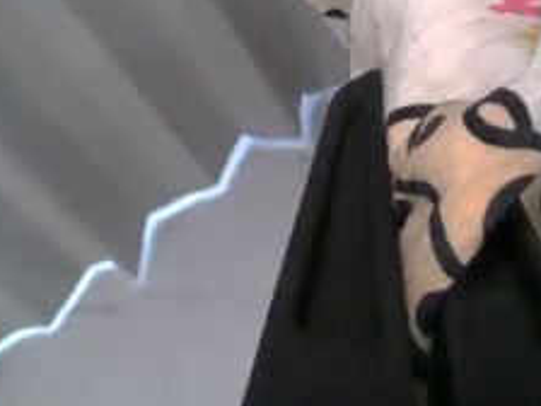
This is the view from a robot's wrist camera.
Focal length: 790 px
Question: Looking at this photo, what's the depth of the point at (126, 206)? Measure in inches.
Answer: 61

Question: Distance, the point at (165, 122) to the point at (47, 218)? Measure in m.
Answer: 0.28

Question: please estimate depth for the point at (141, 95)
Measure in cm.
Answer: 143

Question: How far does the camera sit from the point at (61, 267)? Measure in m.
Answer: 1.54

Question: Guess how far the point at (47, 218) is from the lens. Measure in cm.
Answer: 147

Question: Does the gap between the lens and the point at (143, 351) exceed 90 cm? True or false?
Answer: true

